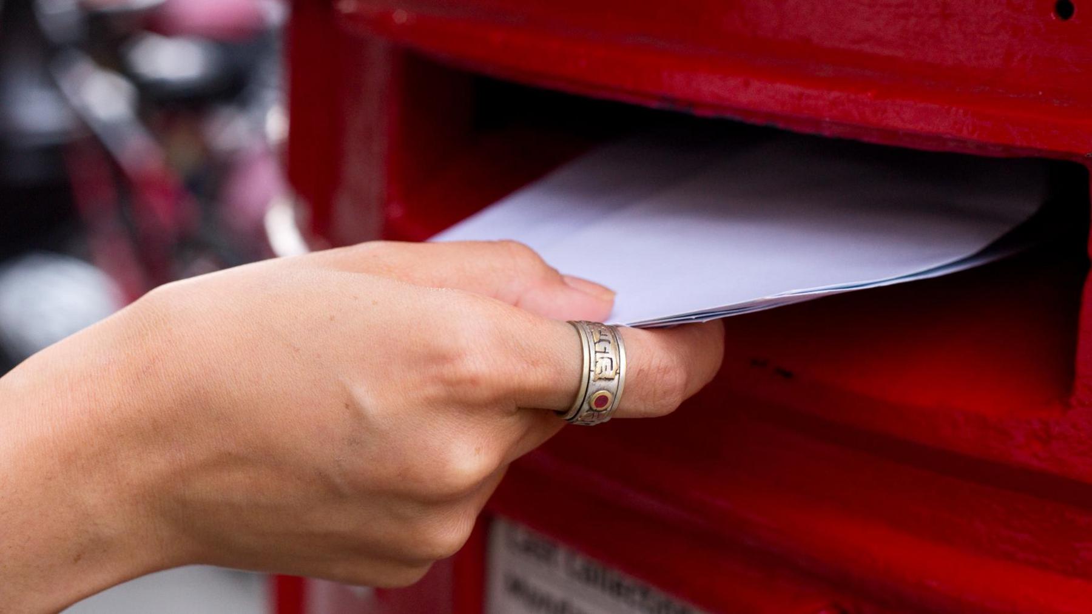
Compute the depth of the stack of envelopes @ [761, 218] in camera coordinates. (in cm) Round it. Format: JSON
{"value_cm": 38}
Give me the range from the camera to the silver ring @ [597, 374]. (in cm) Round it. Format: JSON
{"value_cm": 33}
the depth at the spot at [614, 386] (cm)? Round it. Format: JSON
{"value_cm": 33}
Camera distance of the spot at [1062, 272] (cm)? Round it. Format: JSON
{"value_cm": 38}
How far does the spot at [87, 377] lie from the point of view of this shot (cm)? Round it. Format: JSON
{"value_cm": 35}
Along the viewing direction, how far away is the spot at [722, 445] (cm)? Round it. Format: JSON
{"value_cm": 38}
